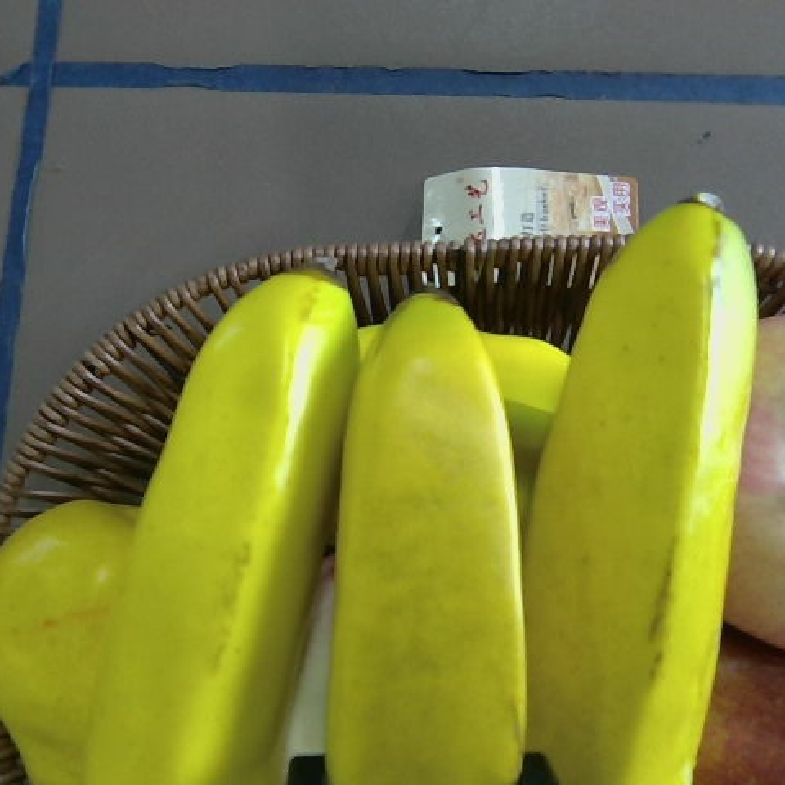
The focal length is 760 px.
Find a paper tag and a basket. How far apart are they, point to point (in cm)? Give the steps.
Paper tag: at (489, 203), depth ≈ 25.5 cm
Basket: at (90, 445), depth ≈ 24.0 cm
Difference across the image ≈ 15.2 cm
Depth difference = 25.5 − 24.0 = 1.5 cm
Total distance = √(difference across the image² + depth difference²) = √(15.2² + 1.5²) = 15.3 cm
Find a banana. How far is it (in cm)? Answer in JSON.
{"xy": [628, 538], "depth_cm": 15.3}
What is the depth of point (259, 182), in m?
0.276
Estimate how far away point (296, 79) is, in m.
0.277
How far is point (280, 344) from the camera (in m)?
0.165
